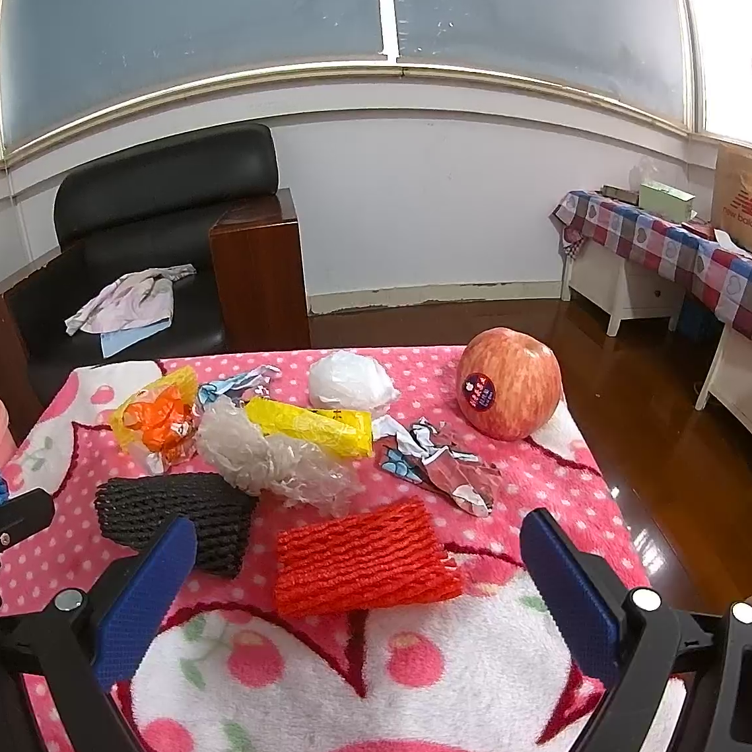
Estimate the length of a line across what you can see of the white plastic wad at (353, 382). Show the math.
Real size ≈ 6.5 cm
Endpoints: (308, 375), (399, 391)
Size in pixels = √((399 − 308)² + (391 − 375)²) = 92 px
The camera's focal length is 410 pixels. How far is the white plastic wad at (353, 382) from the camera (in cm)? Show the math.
Depth = focal length × real size ÷ size in pixels = 410 × 6.5 ÷ 92 = 29.0 cm
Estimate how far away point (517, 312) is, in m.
1.608
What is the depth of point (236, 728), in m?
0.137
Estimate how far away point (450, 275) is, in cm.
162.0
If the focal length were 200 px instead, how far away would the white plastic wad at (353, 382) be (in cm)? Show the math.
Depth = focal length × real size ÷ size in pixels = 200 × 6.5 ÷ 92 = 14.1 cm
